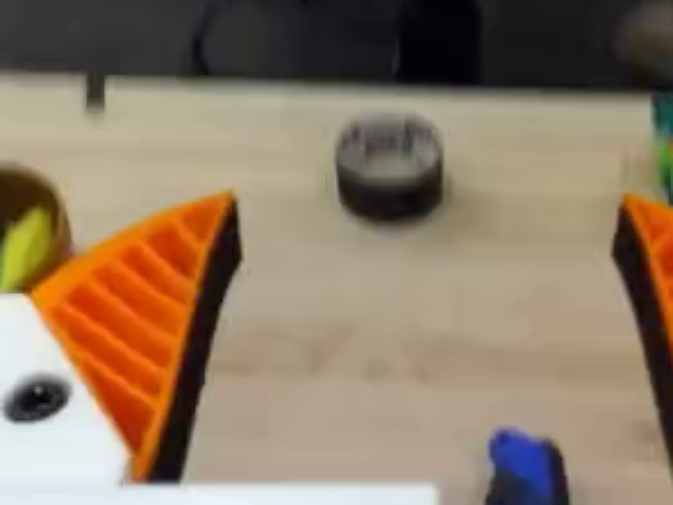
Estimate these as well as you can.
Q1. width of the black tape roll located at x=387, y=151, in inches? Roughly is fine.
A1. I'd say 3 in.

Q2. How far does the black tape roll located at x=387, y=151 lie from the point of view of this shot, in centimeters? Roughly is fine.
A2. Roughly 66 cm from the viewpoint.

